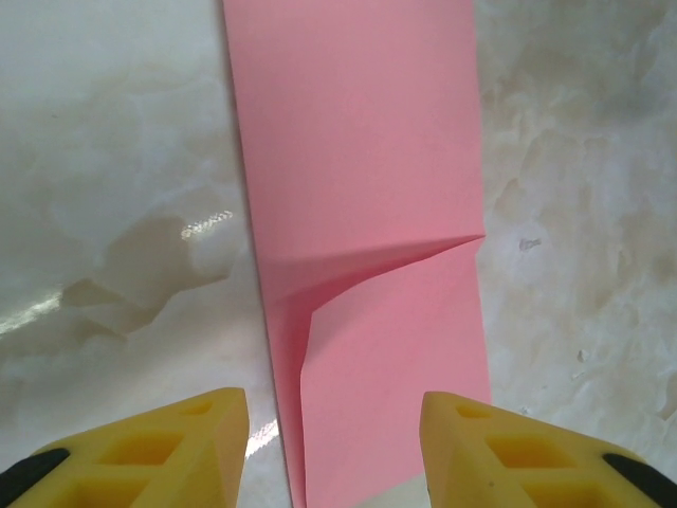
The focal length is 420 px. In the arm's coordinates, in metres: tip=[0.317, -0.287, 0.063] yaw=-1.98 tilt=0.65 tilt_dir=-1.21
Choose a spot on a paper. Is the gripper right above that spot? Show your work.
Paper: pixel (358, 101)
Going straight down, the gripper lands at: (261, 357)
Error right in the image: about 0.035 m
Error up in the image: about 0.089 m
Image right, in the arm's axes = (cos(yaw), sin(yaw)) = (cos(-1.98), sin(-1.98)) = (-0.398, -0.917)
Image up, in the arm's axes = (-sin(yaw), cos(yaw)) = (0.917, -0.398)
Move = error right * image right + error up * image up = 0.035 * (-0.398, -0.917) + 0.089 * (0.917, -0.398) = (0.068, -0.068) m
Target = tip + move = (0.317, -0.287) + (0.068, -0.068) = (0.385, -0.355) m
Length of the move = sqrt(0.068^2 + (-0.068)^2) = 0.096 m
Lined up (within 0.02 m)? 0.096 >= 0.02, so no
